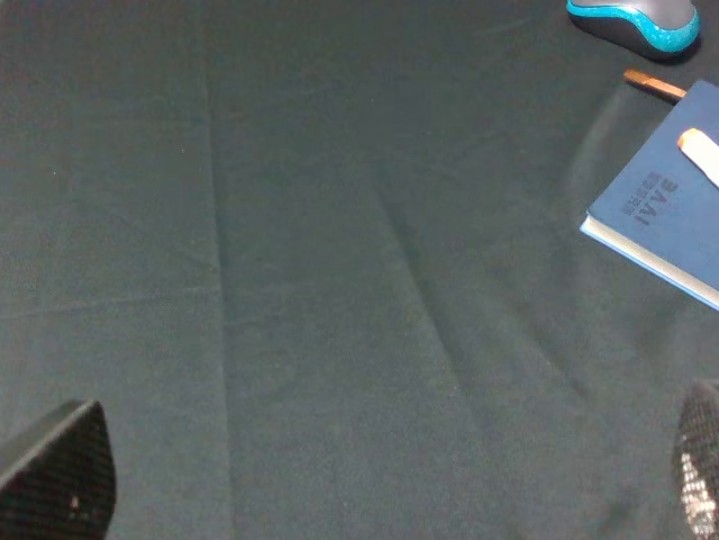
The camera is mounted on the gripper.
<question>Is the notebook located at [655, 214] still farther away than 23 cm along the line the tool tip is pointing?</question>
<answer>Yes.</answer>
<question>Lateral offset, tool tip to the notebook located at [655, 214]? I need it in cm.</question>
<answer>Right by 18 cm.</answer>
